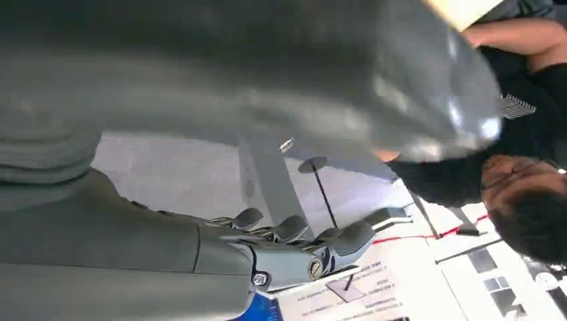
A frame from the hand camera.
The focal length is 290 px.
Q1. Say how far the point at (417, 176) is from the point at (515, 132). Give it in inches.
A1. 10.3 inches

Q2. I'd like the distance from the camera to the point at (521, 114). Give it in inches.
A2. 29.2 inches

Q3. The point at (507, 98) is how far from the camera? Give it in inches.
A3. 30.1 inches

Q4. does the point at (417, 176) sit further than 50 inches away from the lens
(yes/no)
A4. No

